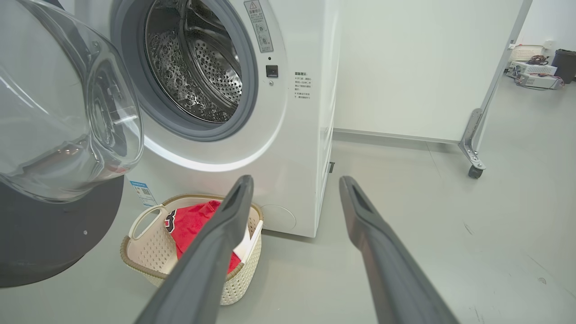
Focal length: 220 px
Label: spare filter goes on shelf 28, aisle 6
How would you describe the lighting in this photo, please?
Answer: Bright and fairly even
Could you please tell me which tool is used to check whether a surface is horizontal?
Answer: A spirit level
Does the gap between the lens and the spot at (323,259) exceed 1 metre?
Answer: No
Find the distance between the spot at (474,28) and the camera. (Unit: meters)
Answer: ~0.698 metres
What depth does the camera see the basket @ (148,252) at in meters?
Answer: ~0.511 metres
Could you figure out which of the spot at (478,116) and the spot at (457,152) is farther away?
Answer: The spot at (457,152)
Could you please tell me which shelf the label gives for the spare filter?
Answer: The label says the spare filter goes on shelf 28.
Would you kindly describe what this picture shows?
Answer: Two dark gripper fingers point towards a white front-loading washing machine with its round door open, and a light-coloured basket holding red and white fabric sits on the floor in front of it.
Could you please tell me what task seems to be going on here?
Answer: Doing the laundry
